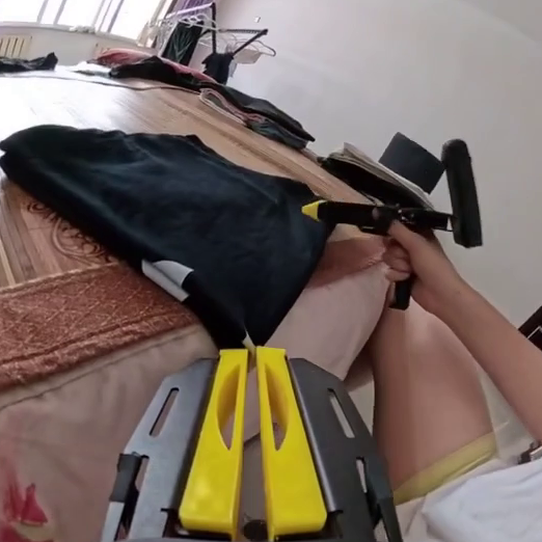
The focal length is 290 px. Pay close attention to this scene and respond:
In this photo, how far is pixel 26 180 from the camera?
0.225 metres

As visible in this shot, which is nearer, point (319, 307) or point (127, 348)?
point (127, 348)

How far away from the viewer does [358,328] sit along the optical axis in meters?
0.439

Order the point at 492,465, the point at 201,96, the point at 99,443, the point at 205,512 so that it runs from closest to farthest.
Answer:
the point at 205,512 < the point at 99,443 < the point at 492,465 < the point at 201,96

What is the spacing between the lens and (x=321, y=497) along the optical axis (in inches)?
2.20

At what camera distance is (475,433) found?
0.954 ft

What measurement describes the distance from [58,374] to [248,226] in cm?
25.7

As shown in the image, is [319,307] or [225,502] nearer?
[225,502]

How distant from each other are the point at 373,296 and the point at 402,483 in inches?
11.26

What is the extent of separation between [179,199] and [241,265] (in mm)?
105

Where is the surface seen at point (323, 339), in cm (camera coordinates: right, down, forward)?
(6.5, 8.1, 35.2)

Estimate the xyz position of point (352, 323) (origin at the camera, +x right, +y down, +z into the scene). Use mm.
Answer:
(120, 72, 416)

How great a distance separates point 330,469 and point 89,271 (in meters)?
0.200

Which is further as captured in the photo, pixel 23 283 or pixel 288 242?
pixel 288 242

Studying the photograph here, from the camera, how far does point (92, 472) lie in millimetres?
126

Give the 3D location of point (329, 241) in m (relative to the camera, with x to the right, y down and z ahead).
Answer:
(0.093, -0.049, 0.471)

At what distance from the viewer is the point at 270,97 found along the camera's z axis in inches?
139.12

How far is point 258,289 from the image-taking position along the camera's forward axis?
0.265 m

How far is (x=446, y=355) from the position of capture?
38.8cm

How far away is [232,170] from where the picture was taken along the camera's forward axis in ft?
1.565

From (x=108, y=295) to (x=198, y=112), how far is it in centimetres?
95.1

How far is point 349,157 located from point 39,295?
1.099 metres

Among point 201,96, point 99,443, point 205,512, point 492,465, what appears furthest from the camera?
point 201,96
